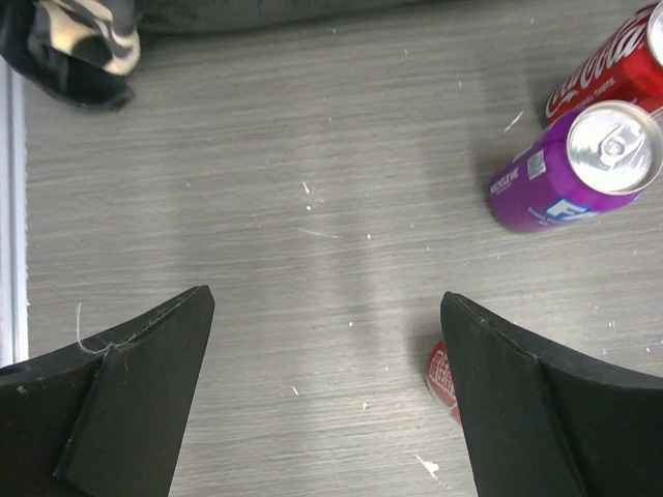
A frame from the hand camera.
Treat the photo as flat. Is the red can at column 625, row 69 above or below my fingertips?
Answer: above
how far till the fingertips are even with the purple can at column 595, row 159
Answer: 10.0 centimetres
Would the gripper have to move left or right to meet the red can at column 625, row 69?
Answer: right
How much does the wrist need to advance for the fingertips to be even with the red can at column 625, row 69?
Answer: 16.2 centimetres
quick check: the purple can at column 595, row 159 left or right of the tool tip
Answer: right
